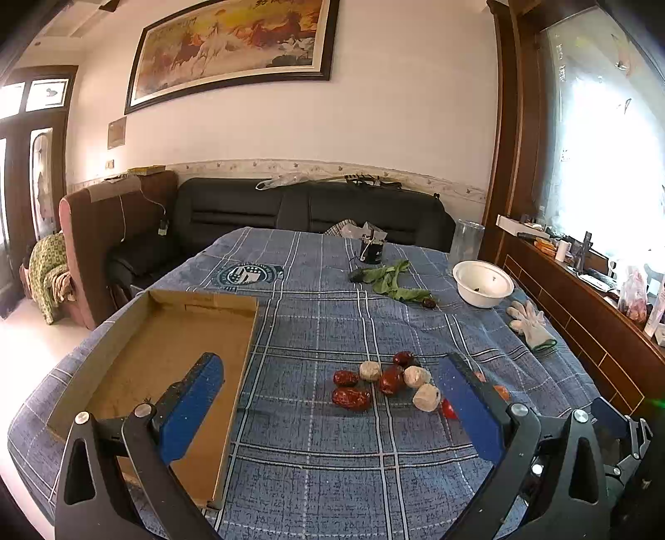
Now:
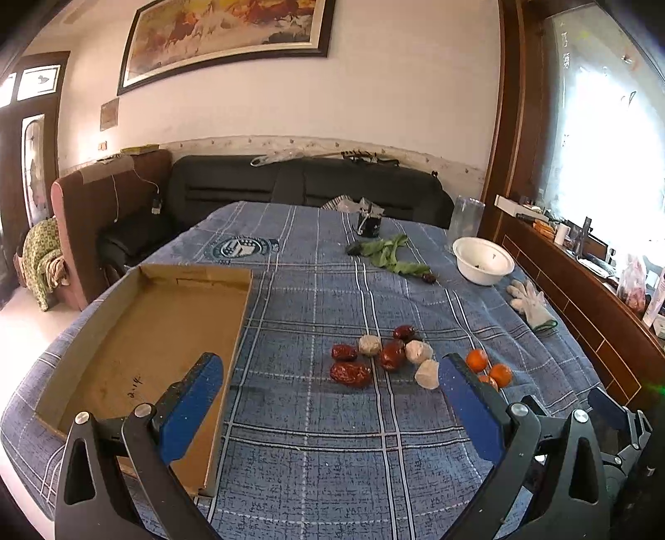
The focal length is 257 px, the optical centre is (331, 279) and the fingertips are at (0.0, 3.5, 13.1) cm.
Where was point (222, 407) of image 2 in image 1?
[230, 428]
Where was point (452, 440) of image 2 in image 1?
[448, 459]
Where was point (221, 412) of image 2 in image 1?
[229, 433]
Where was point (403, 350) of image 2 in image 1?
[402, 375]
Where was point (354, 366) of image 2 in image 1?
[355, 391]
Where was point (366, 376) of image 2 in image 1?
[366, 401]
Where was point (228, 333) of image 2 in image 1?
[235, 359]
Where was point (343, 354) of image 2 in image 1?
[344, 379]
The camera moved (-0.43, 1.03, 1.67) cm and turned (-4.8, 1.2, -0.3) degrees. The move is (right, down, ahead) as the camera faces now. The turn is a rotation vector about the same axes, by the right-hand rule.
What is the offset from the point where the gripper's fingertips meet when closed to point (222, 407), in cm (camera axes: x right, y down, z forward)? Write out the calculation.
Same point in image 1: (230, 428)
Lens distortion: too large to triangulate
Estimated depth ≈ 18.5 cm
Right of the camera ≈ -9.3 cm
Down from the camera ≈ 11.0 cm
From the fingertips = (right, down, depth) − fingertips = (-9.3, 11.0, 18.5) − (0.0, 3.5, 13.1) = (-9.3, 7.5, 5.4) cm
Is that point where the fingertips would close? no
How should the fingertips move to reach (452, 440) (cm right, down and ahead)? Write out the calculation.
Same point in image 1: (448, 459)
Lens distortion: too large to triangulate
Estimated depth ≈ 19.7 cm
Right of the camera ≈ 12.1 cm
Down from the camera ≈ 16.0 cm
From the fingertips = (right, down, depth) − fingertips = (12.1, 16.0, 19.7) − (0.0, 3.5, 13.1) = (12.1, 12.5, 6.6) cm
Is that point where the fingertips would close? no
